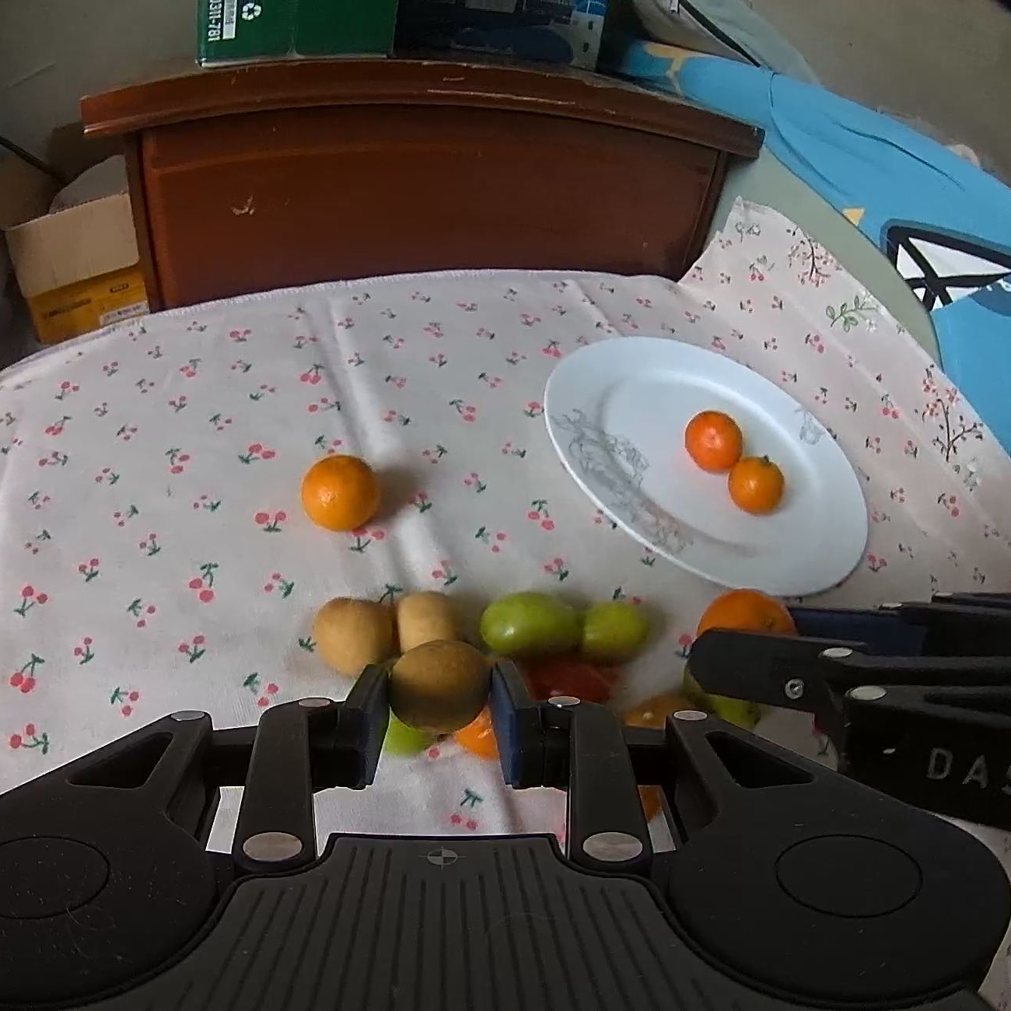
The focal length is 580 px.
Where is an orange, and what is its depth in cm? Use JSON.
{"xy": [341, 486], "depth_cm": 23.4}
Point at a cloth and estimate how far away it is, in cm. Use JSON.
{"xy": [117, 549], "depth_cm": 22.9}
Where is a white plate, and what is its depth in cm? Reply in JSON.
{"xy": [622, 401], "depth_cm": 32.4}
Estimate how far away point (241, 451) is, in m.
0.275
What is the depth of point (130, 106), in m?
0.223
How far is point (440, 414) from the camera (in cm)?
30.4
